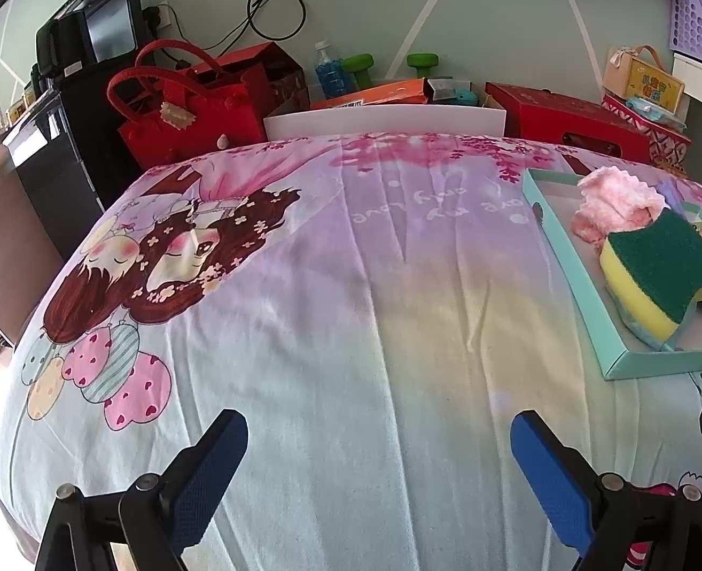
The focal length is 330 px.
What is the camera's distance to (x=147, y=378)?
19.3 centimetres

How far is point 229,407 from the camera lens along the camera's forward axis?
0.17 metres

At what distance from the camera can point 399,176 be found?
13.65 inches

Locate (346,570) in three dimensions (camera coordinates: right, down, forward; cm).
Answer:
(-0.5, 12.2, 10.3)

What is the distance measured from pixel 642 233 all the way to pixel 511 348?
0.13m

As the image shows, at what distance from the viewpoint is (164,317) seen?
0.23 meters

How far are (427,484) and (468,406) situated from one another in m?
0.05

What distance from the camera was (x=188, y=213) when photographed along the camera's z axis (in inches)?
13.58

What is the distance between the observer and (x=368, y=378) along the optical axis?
0.573 feet

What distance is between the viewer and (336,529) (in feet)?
0.39

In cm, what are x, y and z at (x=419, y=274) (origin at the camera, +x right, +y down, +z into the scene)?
(4.8, -0.8, 22.9)

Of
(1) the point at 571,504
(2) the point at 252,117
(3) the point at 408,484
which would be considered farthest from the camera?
(2) the point at 252,117

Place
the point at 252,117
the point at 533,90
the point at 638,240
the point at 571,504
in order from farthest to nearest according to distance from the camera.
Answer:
the point at 533,90 > the point at 252,117 > the point at 638,240 > the point at 571,504

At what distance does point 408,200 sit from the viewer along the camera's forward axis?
0.31m

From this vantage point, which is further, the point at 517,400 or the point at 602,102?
the point at 602,102

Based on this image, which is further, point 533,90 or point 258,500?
point 533,90

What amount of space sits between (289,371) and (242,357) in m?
0.04

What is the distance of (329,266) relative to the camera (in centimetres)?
24.4

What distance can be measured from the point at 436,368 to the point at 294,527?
11.3cm

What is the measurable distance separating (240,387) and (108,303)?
0.623 ft

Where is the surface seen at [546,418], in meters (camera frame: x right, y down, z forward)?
(0.103, 0.068, 0.141)

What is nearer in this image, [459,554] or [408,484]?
[459,554]

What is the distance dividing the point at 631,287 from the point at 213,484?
0.746ft
